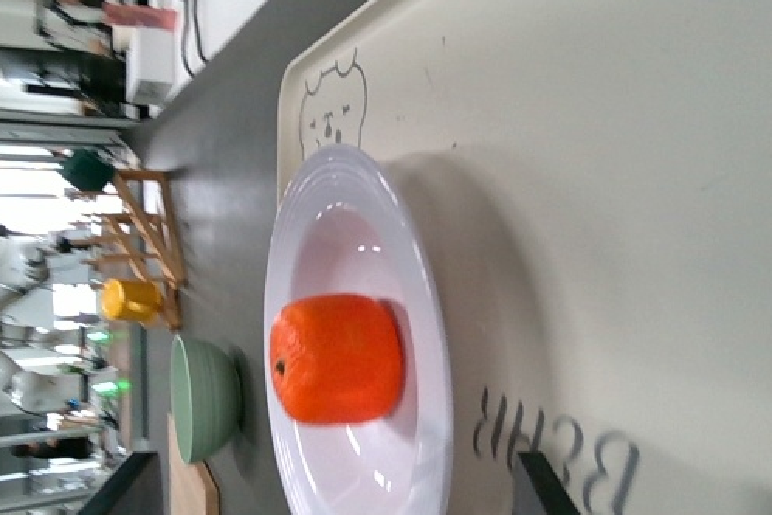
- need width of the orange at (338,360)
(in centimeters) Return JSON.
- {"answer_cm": 6.3}
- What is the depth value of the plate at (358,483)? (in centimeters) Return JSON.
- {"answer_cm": 31.1}
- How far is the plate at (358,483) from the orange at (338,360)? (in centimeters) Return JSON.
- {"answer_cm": 8.1}
